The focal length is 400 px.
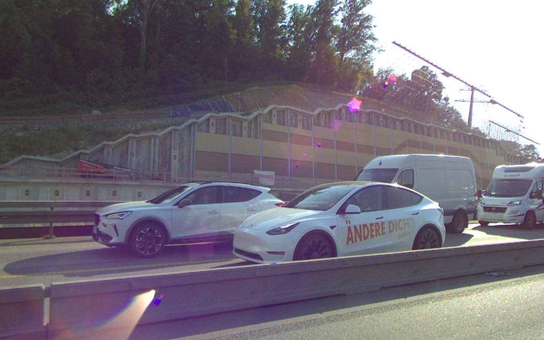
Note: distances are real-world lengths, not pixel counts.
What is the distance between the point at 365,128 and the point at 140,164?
40.4 meters

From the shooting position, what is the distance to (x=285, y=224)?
690cm

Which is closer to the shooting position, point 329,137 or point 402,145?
point 329,137

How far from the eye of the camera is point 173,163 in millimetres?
49252

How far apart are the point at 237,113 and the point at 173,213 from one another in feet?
156

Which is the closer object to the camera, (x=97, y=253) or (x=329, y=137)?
(x=97, y=253)

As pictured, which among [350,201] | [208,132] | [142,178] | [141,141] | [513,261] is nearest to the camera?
[350,201]

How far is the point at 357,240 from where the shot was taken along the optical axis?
7236mm

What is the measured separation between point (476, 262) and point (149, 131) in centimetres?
4470

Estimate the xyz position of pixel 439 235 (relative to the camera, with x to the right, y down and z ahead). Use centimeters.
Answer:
(354, 133, 850)

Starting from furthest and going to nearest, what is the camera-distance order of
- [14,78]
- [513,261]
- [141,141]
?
[14,78] → [141,141] → [513,261]

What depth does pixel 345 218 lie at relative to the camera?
712 centimetres

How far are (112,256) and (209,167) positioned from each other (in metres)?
43.9

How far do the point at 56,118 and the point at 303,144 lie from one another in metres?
33.9

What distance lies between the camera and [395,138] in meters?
76.6

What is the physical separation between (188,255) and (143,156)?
4216 cm

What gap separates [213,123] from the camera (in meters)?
53.9

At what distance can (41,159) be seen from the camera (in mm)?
42627

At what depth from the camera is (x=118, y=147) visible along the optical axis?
155 ft

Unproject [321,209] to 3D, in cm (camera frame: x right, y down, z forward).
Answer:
(88, 68, 717)

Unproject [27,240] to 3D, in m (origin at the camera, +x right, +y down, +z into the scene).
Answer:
(-5.87, 1.64, 9.65)

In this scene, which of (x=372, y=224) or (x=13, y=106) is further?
(x=13, y=106)

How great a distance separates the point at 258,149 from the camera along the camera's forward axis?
186 ft
